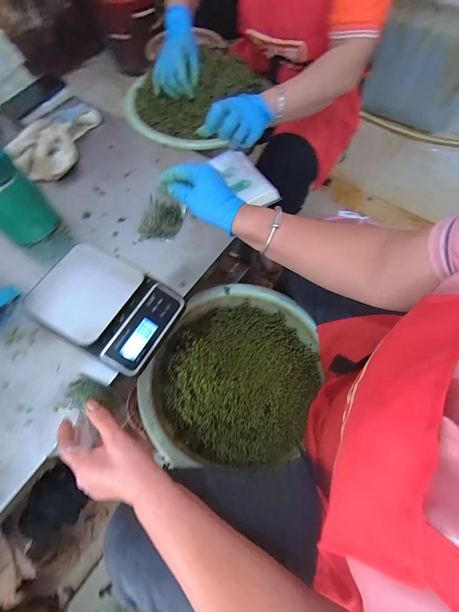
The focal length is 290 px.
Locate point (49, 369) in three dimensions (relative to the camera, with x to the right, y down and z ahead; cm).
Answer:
(-28.4, 10.0, 45.4)

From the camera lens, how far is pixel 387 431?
8.26 inches

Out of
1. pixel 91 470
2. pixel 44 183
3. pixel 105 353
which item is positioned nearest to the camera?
pixel 91 470

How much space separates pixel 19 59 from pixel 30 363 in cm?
73.1

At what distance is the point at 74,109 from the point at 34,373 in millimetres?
615

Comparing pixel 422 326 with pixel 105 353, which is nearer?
pixel 422 326

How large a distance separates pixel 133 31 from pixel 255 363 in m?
1.71

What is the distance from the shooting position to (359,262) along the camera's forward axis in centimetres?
35.6

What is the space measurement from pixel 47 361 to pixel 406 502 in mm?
490

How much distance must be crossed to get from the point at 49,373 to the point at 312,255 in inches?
17.07

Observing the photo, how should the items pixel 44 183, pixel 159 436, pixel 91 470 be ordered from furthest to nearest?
pixel 44 183
pixel 159 436
pixel 91 470

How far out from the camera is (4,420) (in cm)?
42.0

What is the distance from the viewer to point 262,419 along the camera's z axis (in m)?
0.52

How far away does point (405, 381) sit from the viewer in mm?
219

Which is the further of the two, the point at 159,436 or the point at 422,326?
the point at 159,436

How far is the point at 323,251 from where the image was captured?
37.2 cm

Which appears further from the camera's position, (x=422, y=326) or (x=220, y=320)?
(x=220, y=320)

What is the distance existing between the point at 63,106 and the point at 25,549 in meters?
0.93

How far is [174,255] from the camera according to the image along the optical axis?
555 mm

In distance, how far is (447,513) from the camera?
0.551ft

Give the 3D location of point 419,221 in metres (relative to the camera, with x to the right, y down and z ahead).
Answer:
(0.741, -0.331, 1.122)

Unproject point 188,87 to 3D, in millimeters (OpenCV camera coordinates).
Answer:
(-89, -476, 628)

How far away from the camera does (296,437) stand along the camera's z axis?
0.53 m
